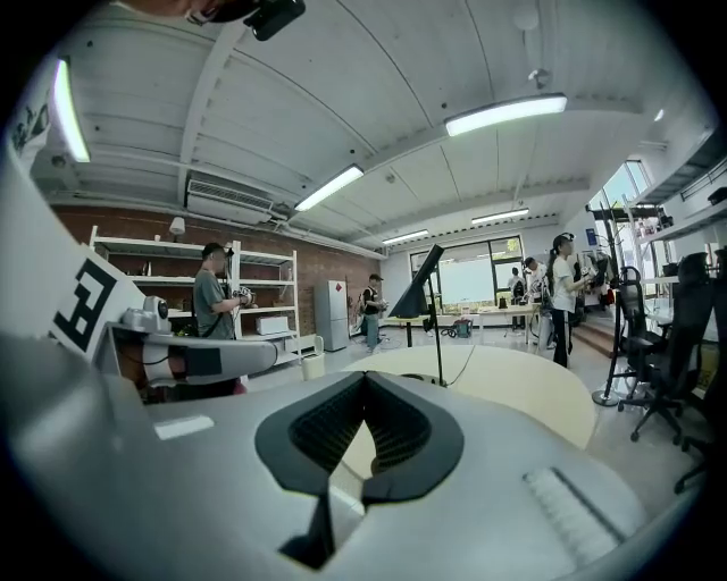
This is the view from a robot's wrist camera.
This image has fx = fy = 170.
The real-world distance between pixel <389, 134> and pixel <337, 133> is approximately 0.52 m.
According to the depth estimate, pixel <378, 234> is 3.81 m from the camera.
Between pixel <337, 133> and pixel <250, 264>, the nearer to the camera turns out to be pixel <337, 133>.
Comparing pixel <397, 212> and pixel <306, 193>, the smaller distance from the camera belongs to pixel <306, 193>.
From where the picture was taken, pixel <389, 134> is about 1.40 m away.
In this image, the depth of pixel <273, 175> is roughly 1.83 m.
